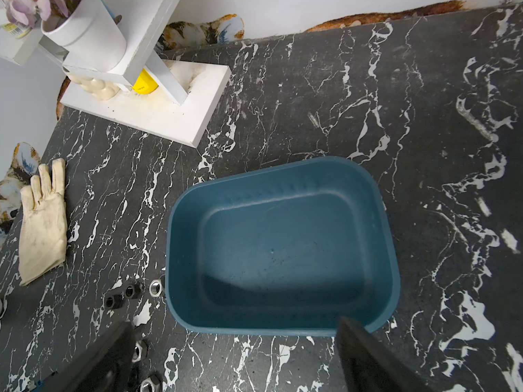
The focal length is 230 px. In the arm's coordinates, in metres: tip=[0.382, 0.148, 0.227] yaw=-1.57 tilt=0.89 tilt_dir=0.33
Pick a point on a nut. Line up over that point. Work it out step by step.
Nut: pixel (150, 385)
Where the gripper would land: (300, 307)
Gap right in the image ≈ -0.212 m
Gap up in the image ≈ -0.099 m
Image right, in the arm's axes = (cos(yaw), sin(yaw)) = (cos(-1.57), sin(-1.57)) = (0.001, -1.000)
Image up, in the arm's axes = (-sin(yaw), cos(yaw)) = (1.000, 0.001)
Move = gap right × image right + gap up × image up = -0.212 × (0.001, -1.000) + (-0.099) × (1.000, 0.001) = (-0.099, 0.212) m
Target = tip + move = (0.382, 0.148) + (-0.099, 0.212) = (0.283, 0.360) m
Length of the move = √((-0.099)² + 0.212²) = 0.234 m
Lined up before the move (within 0.02 m)? 0.234 ≥ 0.02, so no
